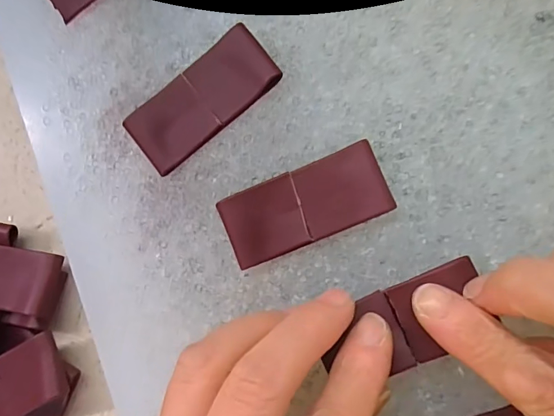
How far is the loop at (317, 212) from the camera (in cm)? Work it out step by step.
Opposite edges: (229, 238), (382, 172)
Actual size ≈ 6.2 cm
Size in the image = √((382 − 229)² + (238 − 172)²) = 167 px
Focal length ≈ 430 px
Distance from the camera = focal length × actual size ÷ size in the image = 430 × 6.2 ÷ 167 = 16.0 cm
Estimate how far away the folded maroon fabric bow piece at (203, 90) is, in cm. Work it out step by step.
Opposite edges: (141, 150), (264, 49)
Actual size ≈ 6.3 cm
Size in the image = √((264 − 141)² + (150 − 49)²) = 159 px
Distance from the camera = focal length × actual size ÷ size in the image = 430 × 6.3 ÷ 159 = 17.0 cm
